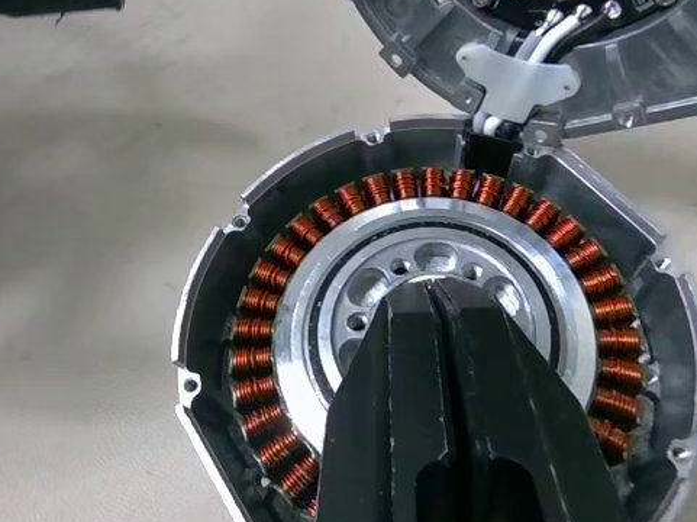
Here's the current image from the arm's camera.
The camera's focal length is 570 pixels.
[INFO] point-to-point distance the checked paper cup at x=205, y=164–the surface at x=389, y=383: not in this picture
[INFO] the surface at x=54, y=142 distance from lens: 16 cm
[INFO] copper-wound spoked rotor pixel: x=581, y=255
